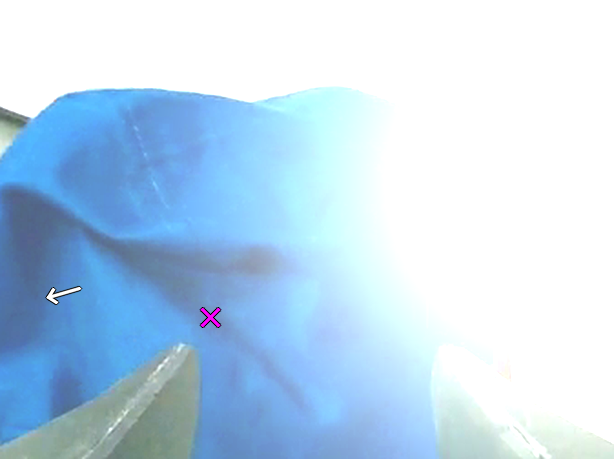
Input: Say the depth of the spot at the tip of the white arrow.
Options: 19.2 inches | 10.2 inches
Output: 10.2 inches
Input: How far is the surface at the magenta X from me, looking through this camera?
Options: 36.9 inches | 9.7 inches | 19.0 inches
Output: 9.7 inches
